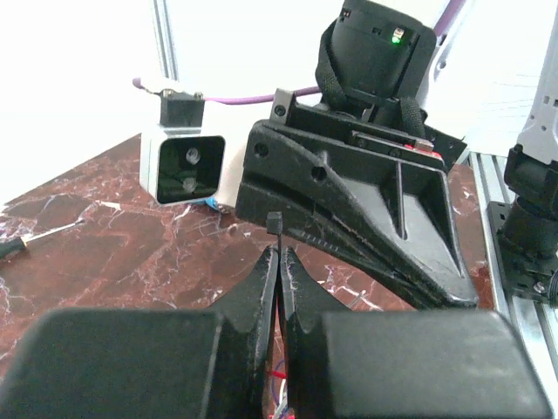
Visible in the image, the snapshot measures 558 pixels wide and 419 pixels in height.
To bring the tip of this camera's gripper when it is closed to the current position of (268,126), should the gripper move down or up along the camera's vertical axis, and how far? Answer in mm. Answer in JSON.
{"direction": "up", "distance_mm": 60}

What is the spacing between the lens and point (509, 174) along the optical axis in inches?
16.10

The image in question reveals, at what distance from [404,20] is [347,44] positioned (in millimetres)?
36

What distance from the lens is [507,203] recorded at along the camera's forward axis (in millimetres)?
527

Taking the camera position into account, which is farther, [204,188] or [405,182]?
[204,188]

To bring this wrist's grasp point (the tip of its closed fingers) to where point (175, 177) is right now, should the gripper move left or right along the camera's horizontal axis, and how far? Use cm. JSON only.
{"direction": "left", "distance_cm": 5.1}

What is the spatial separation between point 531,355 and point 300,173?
1.070 ft

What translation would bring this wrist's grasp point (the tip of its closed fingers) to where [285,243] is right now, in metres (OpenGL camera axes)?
(0.014, -0.026, -0.311)

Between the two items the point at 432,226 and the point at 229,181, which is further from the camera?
the point at 229,181

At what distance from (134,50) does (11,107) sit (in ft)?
0.99

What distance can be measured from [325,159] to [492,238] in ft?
1.33

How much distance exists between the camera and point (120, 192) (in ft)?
1.84

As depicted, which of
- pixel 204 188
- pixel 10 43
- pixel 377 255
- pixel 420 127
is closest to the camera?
pixel 377 255

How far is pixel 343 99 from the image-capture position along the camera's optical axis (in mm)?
232

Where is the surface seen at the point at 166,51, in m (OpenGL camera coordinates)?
(-0.272, 0.381, -0.814)

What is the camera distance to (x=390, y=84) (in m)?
0.22

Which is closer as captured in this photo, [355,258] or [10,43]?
[355,258]

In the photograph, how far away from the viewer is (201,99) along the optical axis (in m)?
0.19

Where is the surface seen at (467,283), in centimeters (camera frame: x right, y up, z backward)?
(6.9, -2.7, -12.4)

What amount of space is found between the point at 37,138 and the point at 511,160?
72.4 cm

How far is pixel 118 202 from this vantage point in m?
0.54

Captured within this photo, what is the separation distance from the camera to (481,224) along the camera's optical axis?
498 millimetres

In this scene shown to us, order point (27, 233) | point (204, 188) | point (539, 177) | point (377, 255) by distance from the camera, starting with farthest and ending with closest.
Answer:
1. point (27, 233)
2. point (539, 177)
3. point (204, 188)
4. point (377, 255)

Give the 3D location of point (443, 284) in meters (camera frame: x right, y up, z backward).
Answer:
(0.058, -0.026, -0.120)

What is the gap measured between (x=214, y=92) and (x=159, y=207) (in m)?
0.43

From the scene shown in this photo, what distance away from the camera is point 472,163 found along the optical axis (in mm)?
661

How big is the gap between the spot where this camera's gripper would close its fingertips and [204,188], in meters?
0.07
